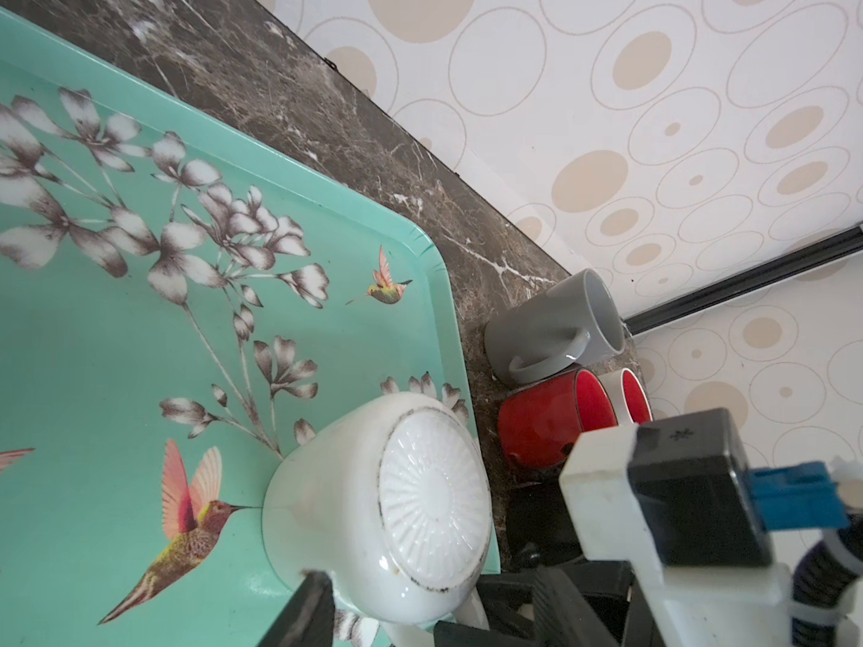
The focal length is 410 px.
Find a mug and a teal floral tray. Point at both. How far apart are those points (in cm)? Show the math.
Mug: pixel (565, 329), depth ≈ 36.1 cm
Teal floral tray: pixel (133, 301), depth ≈ 19.5 cm
Offset across the image ≈ 26.1 cm
Depth offset = 36.1 - 19.5 = 16.6 cm
Total distance = sqrt(offset across the image^2 + depth offset^2) = sqrt(26.1^2 + 16.6^2) = 30.9 cm
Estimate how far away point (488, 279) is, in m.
0.475
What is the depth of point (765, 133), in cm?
52.7
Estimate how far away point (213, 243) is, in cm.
23.4
